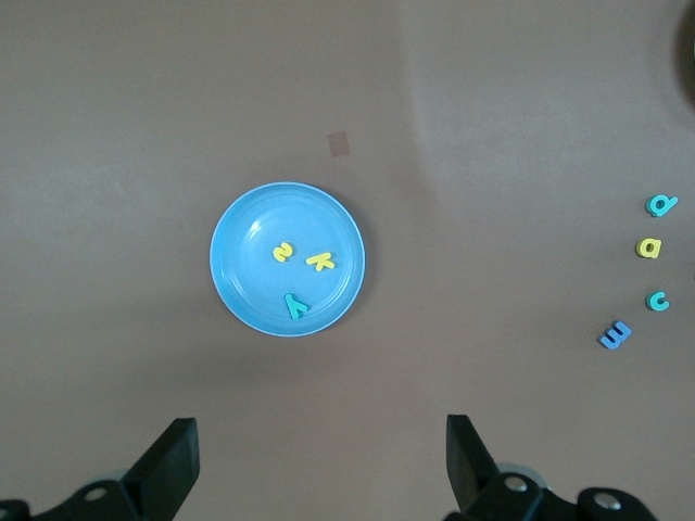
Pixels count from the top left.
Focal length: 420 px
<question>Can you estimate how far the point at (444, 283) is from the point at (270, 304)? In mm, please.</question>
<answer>Close to 231 millimetres.</answer>
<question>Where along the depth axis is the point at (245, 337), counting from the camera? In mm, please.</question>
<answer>The depth is 574 millimetres.</answer>
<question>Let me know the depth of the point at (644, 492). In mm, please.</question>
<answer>581 millimetres from the camera.</answer>
